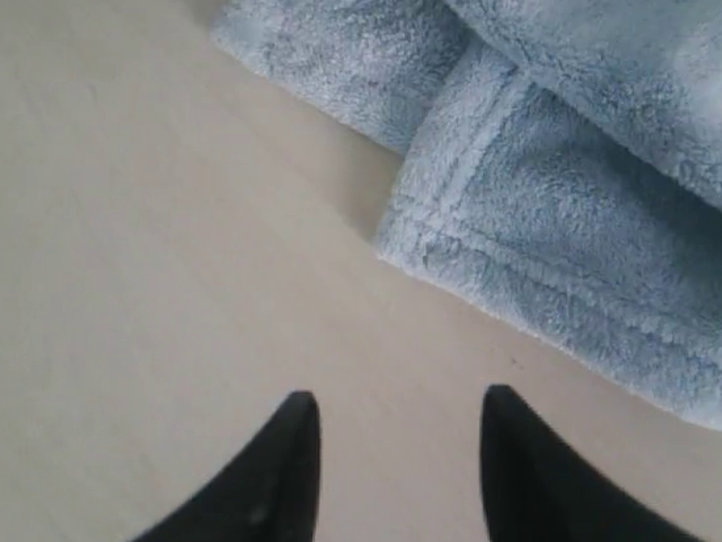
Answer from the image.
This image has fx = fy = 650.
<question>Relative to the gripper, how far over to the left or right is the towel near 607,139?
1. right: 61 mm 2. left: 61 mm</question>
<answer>1</answer>
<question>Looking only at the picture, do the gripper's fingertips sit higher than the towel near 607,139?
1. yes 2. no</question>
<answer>2</answer>
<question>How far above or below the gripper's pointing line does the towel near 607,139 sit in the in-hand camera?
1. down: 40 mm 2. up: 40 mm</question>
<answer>2</answer>
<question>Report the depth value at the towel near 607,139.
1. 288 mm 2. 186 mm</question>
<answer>2</answer>
